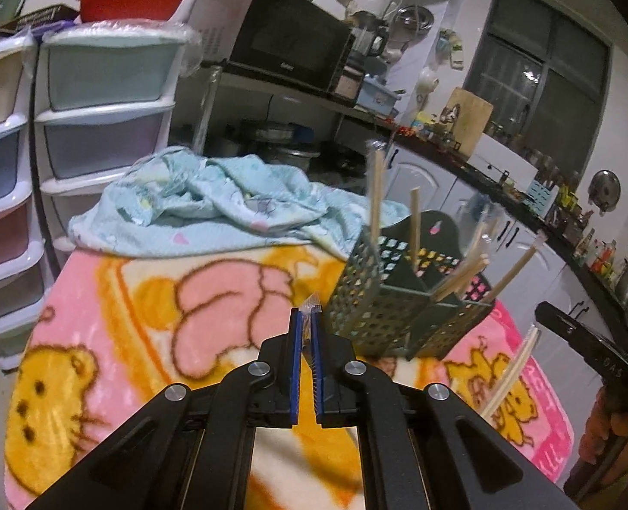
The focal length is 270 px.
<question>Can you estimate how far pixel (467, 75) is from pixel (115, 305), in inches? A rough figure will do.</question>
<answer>90</answer>
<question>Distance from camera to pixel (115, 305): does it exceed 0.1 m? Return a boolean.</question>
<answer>true</answer>
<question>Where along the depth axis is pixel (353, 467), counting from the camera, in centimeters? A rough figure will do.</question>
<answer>17</answer>
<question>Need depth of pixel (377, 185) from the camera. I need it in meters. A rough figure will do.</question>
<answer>0.25</answer>
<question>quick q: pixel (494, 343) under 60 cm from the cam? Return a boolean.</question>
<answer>true</answer>
